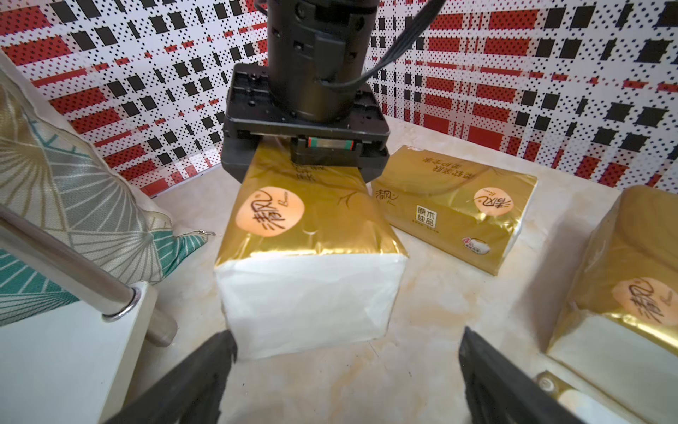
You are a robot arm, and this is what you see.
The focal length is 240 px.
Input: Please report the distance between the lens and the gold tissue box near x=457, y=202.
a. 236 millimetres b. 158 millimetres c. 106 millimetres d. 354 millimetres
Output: a
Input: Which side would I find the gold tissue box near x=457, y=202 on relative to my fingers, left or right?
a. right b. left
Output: a
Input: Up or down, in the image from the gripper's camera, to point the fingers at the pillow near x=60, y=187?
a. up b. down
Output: a
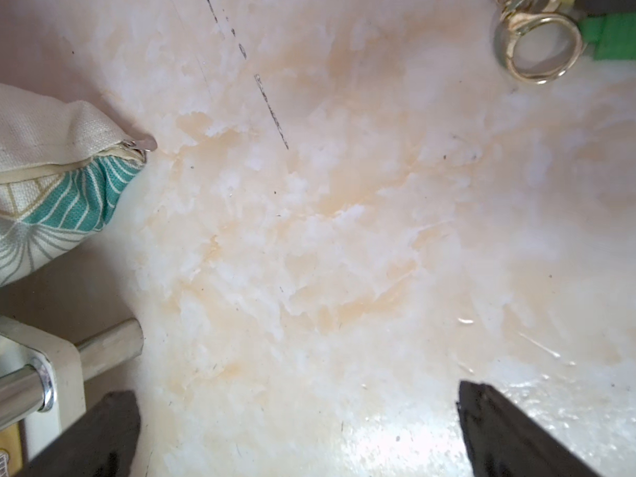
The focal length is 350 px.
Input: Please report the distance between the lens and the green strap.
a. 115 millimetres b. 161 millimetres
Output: a
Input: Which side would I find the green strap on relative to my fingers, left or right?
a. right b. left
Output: a
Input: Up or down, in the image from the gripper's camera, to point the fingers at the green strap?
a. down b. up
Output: b
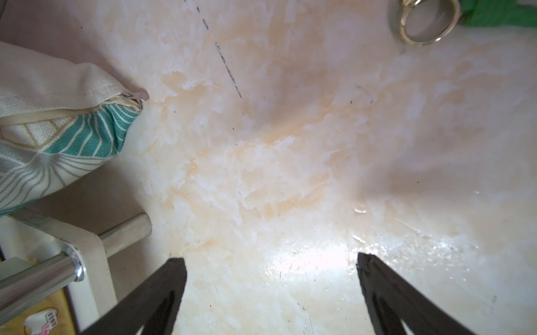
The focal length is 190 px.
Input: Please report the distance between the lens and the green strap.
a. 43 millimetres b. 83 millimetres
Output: b
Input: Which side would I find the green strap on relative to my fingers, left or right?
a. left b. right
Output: b
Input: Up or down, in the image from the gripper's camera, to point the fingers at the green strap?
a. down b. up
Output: b
